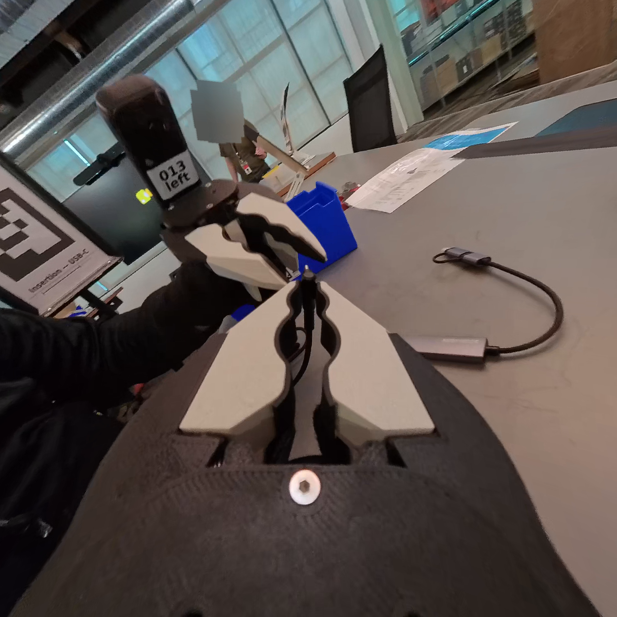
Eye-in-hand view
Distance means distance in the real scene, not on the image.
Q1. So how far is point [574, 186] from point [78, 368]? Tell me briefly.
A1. ~616 mm

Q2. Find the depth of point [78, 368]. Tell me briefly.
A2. Approximately 338 mm.

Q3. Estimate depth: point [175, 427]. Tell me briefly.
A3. I'd estimate 64 mm.

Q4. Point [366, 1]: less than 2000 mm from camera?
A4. No.

